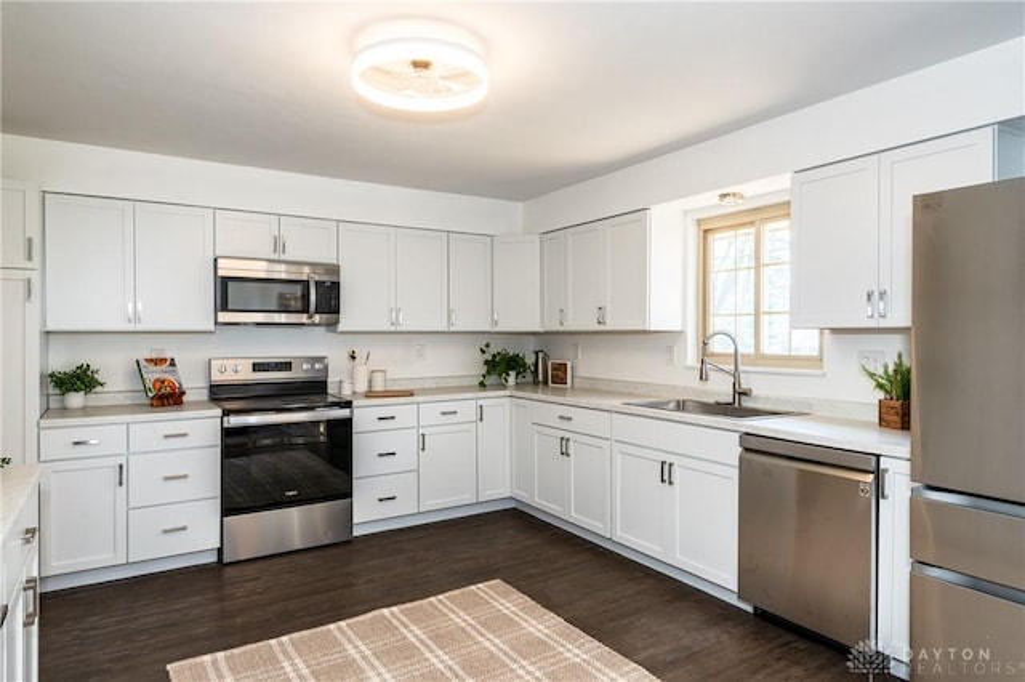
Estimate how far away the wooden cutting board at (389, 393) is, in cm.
432.4
